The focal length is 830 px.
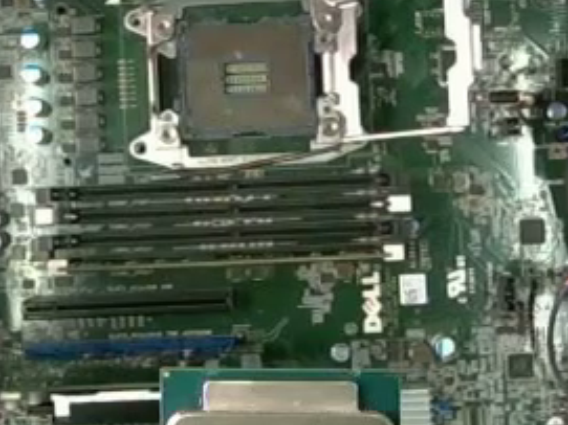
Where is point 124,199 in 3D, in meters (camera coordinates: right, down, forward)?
(-0.070, -0.006, 0.360)

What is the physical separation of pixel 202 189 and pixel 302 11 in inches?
3.52

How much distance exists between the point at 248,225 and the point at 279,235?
14 mm

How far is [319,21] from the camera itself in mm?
358

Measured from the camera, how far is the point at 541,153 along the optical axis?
14.51 inches

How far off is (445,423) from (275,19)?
191mm

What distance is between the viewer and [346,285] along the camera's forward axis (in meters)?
0.366

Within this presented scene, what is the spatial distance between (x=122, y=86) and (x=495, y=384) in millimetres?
209

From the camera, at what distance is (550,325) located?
367 mm

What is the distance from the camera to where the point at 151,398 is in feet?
0.958

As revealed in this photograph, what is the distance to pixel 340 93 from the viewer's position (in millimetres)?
356

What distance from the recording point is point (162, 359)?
1.174 ft

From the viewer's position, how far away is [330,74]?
358 mm

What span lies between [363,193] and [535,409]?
0.121 meters

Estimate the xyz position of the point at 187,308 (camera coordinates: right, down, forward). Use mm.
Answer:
(-42, 41, 359)

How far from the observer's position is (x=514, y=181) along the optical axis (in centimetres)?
36.8

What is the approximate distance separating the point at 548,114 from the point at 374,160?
3.10 inches

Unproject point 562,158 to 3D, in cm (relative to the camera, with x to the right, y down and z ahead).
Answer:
(12.2, -2.4, 36.9)
